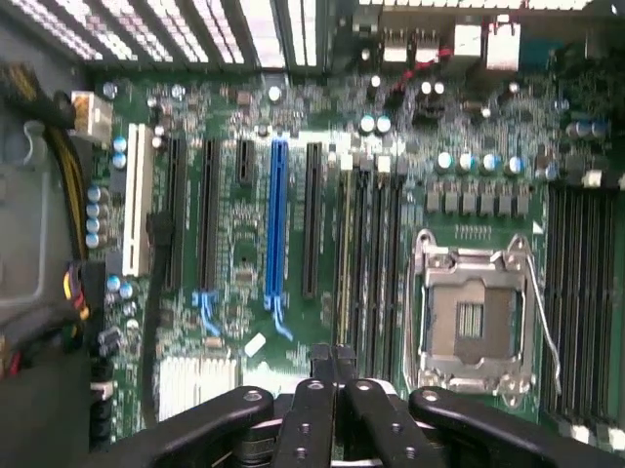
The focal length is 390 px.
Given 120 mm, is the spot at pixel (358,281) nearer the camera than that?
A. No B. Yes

A

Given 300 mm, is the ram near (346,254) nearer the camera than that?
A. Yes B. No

A

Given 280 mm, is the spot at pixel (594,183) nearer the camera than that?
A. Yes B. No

A

